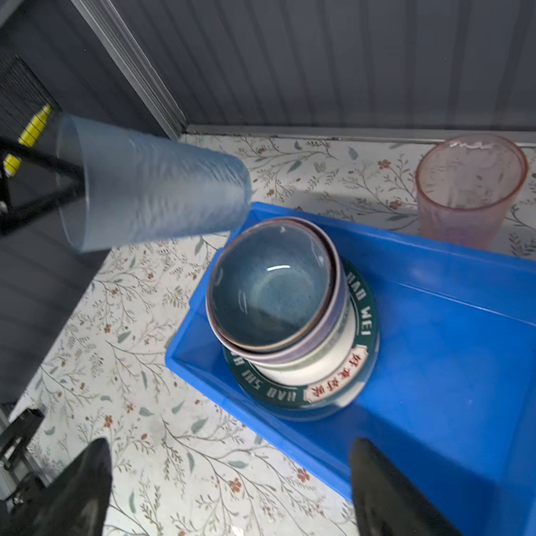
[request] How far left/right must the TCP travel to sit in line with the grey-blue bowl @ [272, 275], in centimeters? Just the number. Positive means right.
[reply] 5.4
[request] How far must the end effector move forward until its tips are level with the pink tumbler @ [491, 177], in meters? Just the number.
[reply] 0.233
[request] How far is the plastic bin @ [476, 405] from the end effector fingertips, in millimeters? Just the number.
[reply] 345
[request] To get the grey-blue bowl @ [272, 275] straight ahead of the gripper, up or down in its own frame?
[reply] down
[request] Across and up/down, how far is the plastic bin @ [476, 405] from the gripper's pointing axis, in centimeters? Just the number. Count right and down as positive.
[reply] 25.1, 16.7
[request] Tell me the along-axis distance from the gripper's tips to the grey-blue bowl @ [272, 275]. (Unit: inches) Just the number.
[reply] 11.7
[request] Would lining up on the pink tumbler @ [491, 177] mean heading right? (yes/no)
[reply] yes
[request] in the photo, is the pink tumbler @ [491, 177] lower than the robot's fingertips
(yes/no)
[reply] no
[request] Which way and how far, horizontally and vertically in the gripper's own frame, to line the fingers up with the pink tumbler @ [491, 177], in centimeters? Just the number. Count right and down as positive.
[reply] 24.2, -3.2
